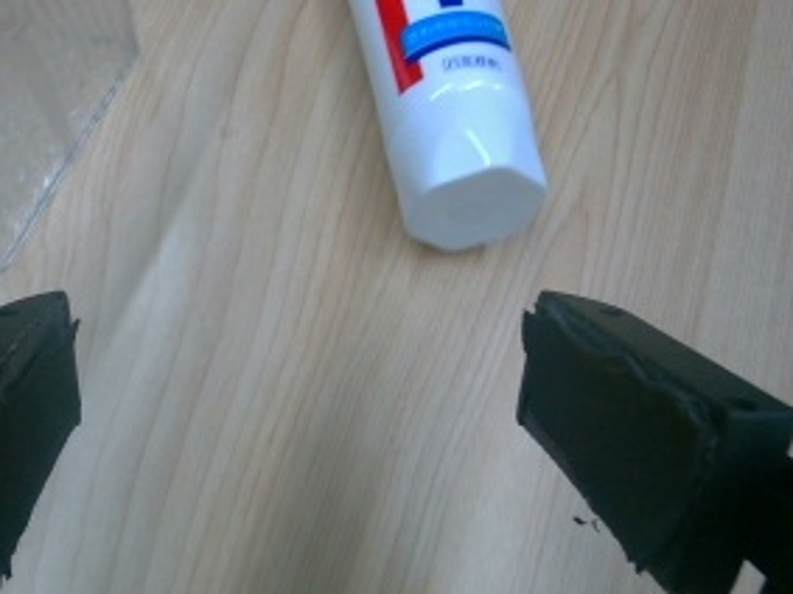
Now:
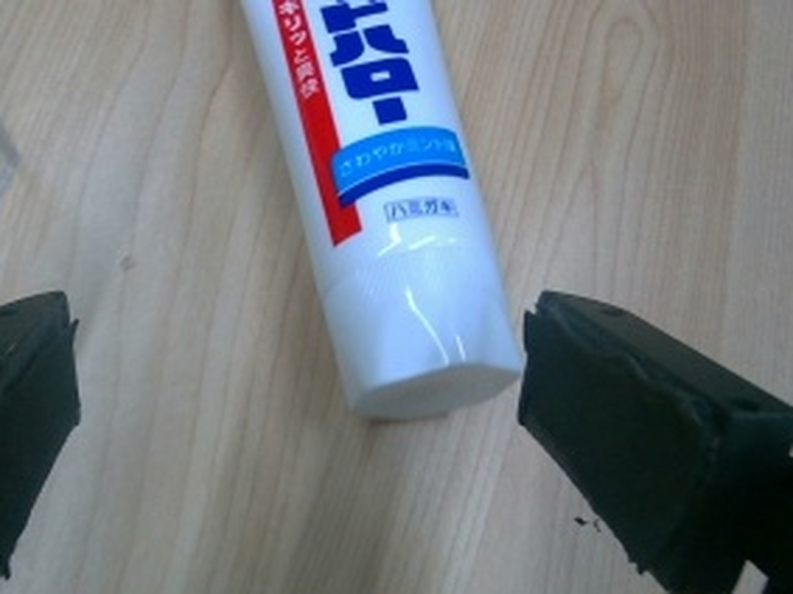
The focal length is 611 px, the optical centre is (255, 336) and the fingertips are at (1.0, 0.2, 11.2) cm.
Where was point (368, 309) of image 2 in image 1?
[425, 135]
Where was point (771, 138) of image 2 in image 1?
[777, 57]
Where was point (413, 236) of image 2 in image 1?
[464, 81]
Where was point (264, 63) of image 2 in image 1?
out of view
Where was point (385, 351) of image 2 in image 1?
[437, 162]
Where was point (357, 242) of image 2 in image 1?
[419, 88]
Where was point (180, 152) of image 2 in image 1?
[272, 51]
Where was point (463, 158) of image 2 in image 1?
[507, 39]
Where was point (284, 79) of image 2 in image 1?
out of view
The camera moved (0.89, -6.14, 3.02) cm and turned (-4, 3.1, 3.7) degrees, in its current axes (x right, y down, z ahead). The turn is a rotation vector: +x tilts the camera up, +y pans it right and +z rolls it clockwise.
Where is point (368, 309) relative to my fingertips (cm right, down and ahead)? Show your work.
Match in image 1: (425, 135)
Lens distortion: small
Corrected for the turn = (425, 135) rotated by (4, -3.1, -3.7) degrees = (379, 80)
Disparity in y = 80 - 309 = -229 px
Pixels from centre = 80 - 336 = -256 px
Depth = (focal length × move down - pixels from centre × move ahead) / disparity = (611 × (-6.14) - (-256) × 3.02) / (-229) = (-3751.54 - (-773.12)) / (-229) = -2978.42 / (-229) = 13.0 cm
Right of the camera = (x - centre x) × depth / focal length = (368 - 255) × 13.0 / 611 = 2.4 cm
Down from the camera = (y - centre y) × depth / focal length = (309 - 336) × 13.0 / 611 = -0.6 cm
Offset = (right, down, depth) - fingertips = (2.4, -0.6, 13.0) - (1.0, 0.2, 11.2) = (1.4, -0.8, 1.8) cm
Would the fingertips close on that exact spot? no
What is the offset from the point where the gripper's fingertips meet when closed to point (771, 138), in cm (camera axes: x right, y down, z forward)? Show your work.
Match in image 1: (777, 57)
Lens distortion: small
Corrected for the turn = (777, 57) rotated by (4, -3.1, -3.7) degrees = (720, -15)
Disparity in y = -15 - 138 = -153 px
Pixels from centre = -15 - 336 = -351 px
Depth = (focal length × move down - pixels from centre × move ahead) / disparity = (611 × (-6.14) - (-351) × 3.02) / (-153) = (-3751.54 - (-1060.02)) / (-153) = -2691.52 / (-153) = 17.6 cm
Right of the camera ≈ 15.1 cm
Down from the camera ≈ -5.8 cm
Offset = (right, down, depth) - fingertips = (15.1, -5.8, 17.6) - (1.0, 0.2, 11.2) = (14.1, -6.0, 6.4) cm
Would the fingertips close on that exact spot? no
